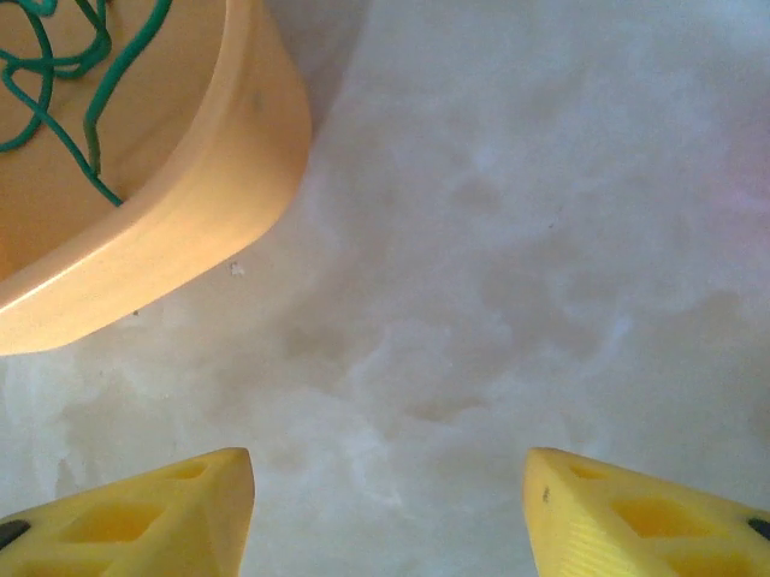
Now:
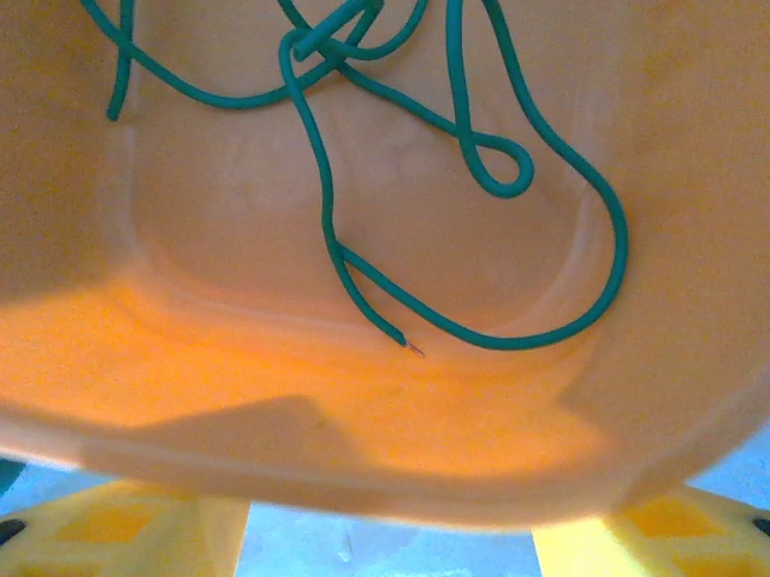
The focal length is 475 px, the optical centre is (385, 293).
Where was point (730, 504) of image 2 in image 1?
on the gripper
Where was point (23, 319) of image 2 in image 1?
out of view
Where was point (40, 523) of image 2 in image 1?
on the gripper
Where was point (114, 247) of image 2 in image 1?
out of view
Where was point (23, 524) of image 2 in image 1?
on the gripper
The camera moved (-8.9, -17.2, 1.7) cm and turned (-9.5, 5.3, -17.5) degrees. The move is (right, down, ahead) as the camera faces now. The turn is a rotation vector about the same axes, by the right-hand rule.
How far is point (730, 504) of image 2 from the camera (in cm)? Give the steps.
Same point in image 1: it moves with the camera, so can't triangulate
Estimated depth ≈ 6.8 cm
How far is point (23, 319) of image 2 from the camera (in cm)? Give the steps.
Same point in image 1: out of view, so can't triangulate
Estimated depth ≈ 10.2 cm
